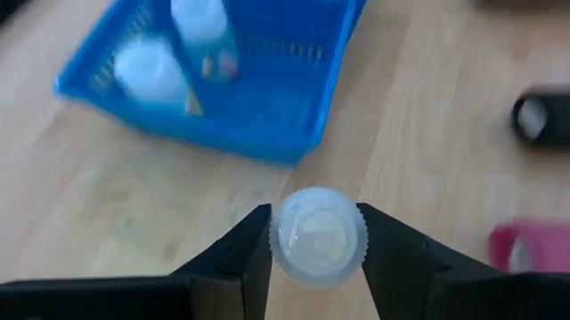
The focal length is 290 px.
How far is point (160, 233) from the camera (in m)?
0.18
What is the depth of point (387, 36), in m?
0.24
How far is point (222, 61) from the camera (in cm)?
20.3
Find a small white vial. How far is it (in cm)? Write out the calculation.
Pixel: (318, 237)
Endpoints: (279, 209), (359, 267)
Size in pixels = √((359 − 279)² + (267 − 209)²) = 99 px
Actual size ≈ 2.9 cm
Depth = focal length × actual size ÷ size in pixels = 290 × 2.9 ÷ 99 = 8.5 cm
